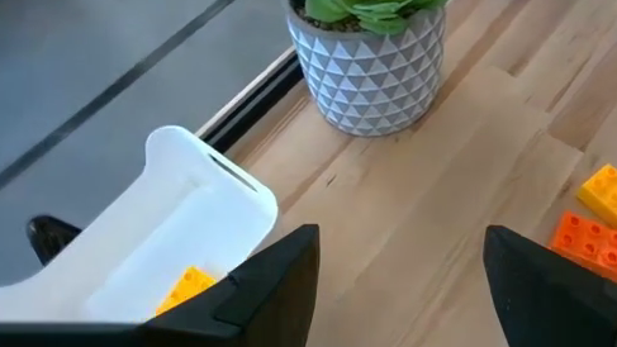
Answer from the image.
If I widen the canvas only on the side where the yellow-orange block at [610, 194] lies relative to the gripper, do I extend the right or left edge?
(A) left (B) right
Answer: B
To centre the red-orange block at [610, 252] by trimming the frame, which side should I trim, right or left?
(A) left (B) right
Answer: A
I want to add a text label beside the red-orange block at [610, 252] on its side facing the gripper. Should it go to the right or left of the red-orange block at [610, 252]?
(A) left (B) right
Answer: A
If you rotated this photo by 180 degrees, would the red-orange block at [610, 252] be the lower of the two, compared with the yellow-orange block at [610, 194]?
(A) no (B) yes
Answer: A
